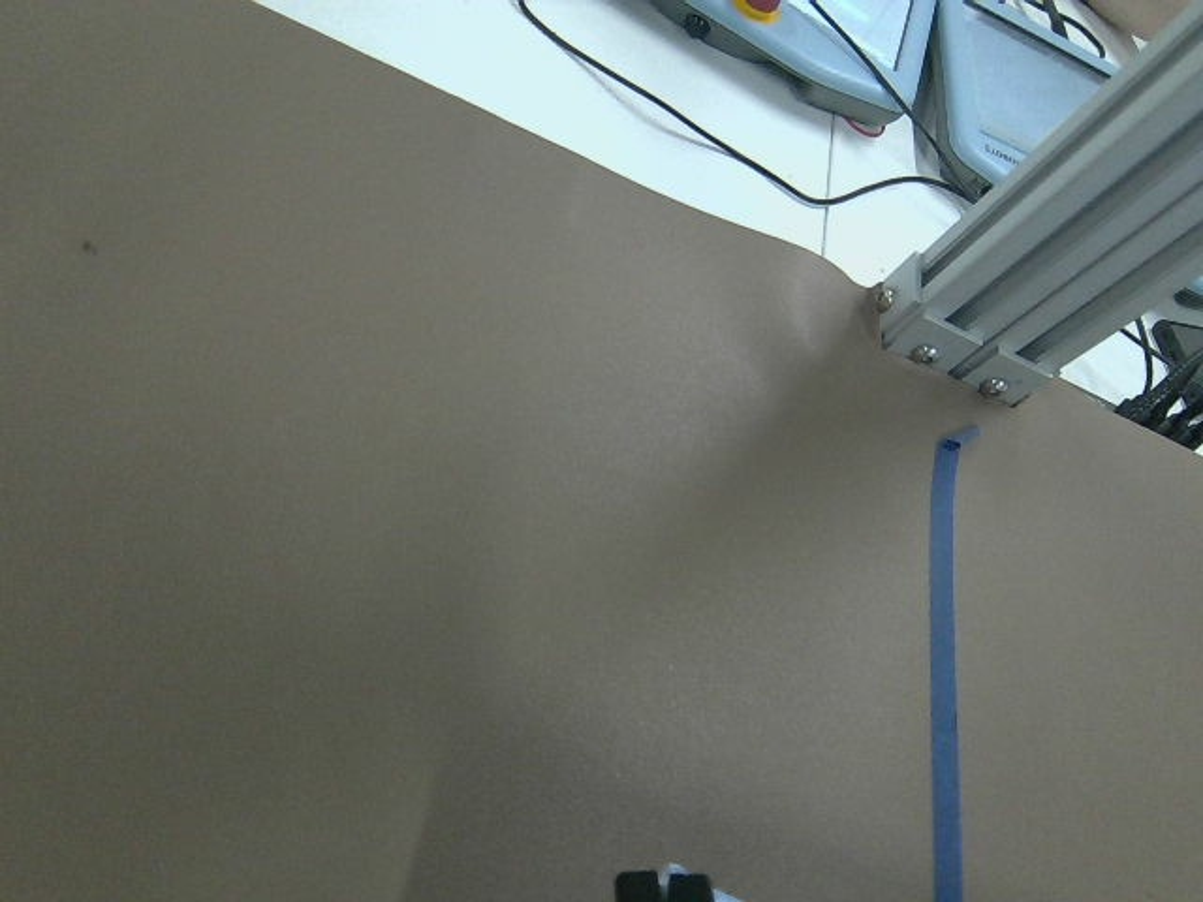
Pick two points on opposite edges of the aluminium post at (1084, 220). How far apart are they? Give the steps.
True span ≈ 6.6 cm
Opposite edges: (1029, 158), (1159, 303)
Span in pixels = √((1159 - 1029)² + (303 - 158)²) = 195 px
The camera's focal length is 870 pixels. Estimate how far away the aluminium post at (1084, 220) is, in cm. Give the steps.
Distance from the camera = focal length · true span / span in pixels = 870 · 6.6 / 195 = 29.4 cm
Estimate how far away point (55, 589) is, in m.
0.193
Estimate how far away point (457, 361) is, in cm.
26.0
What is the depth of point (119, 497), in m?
0.207
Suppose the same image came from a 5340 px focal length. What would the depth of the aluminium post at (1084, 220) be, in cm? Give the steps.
Distance from the camera = focal length · true span / span in pixels = 5340 · 6.6 / 195 = 180.7 cm
